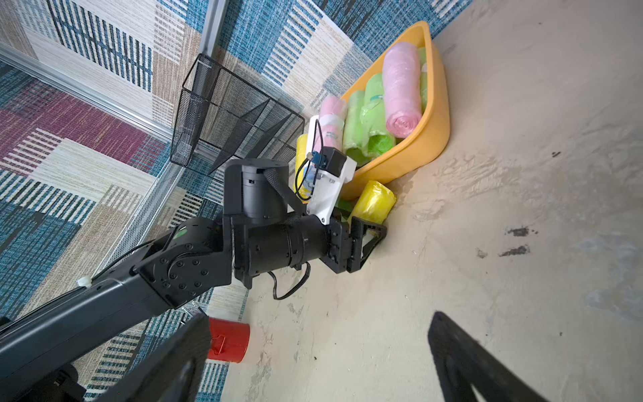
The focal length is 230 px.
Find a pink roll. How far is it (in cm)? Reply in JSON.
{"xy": [400, 69], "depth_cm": 32.4}
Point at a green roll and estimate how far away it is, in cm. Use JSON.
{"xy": [373, 116], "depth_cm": 34.0}
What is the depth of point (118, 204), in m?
0.70
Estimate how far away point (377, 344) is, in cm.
29.3
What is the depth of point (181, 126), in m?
0.59
